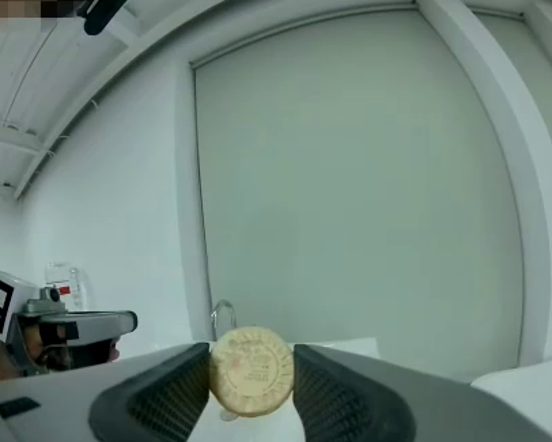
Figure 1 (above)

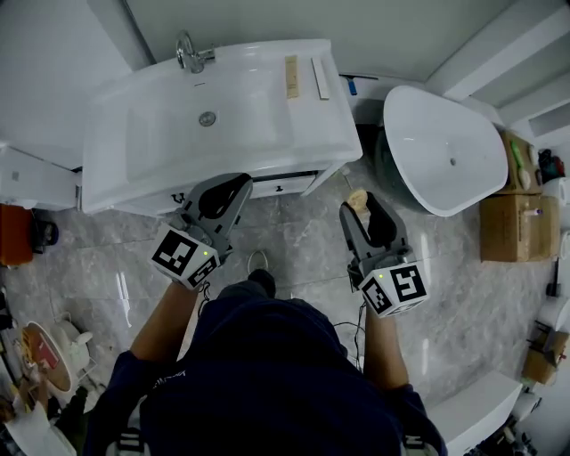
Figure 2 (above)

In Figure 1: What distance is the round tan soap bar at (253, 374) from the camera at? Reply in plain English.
The z-distance from the camera to the round tan soap bar at (253, 374) is 95 mm.
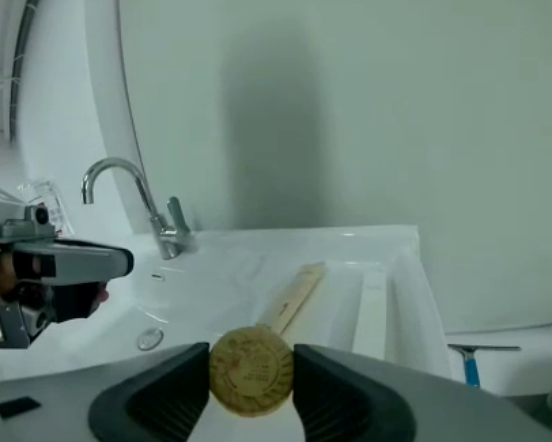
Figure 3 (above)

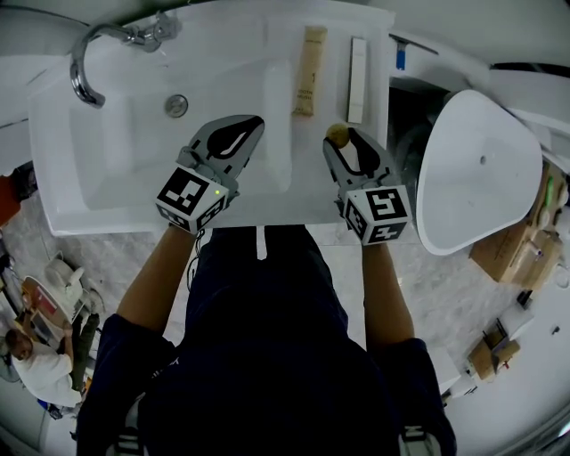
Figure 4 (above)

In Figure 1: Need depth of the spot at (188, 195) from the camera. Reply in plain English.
The spot at (188, 195) sits 963 mm from the camera.
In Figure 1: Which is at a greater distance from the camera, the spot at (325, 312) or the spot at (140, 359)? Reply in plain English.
As for the spot at (325, 312) and the spot at (140, 359), the farther away is the spot at (325, 312).
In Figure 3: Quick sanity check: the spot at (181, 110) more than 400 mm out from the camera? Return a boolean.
True
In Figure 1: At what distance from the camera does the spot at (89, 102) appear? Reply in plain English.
The spot at (89, 102) has a depth from the camera of 1329 mm.
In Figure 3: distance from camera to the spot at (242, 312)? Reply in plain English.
Looking through the camera, the spot at (242, 312) is about 328 mm away.
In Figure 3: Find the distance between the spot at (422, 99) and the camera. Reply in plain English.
Measured from the camera, the spot at (422, 99) is 330 mm away.
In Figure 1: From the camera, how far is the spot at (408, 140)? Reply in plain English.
The spot at (408, 140) appears at a camera distance of 814 mm.
